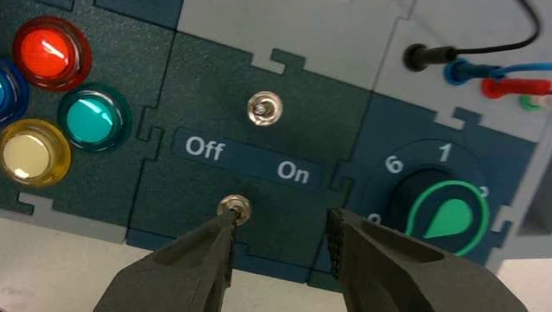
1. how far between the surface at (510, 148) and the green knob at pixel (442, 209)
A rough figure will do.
6 centimeters
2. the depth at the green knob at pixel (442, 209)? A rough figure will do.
18 centimeters
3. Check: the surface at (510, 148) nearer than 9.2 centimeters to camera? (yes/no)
no
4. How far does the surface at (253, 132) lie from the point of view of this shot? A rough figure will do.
18 centimeters
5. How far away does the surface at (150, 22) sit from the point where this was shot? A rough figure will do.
16 centimeters
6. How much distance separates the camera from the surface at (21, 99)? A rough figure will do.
16 centimeters
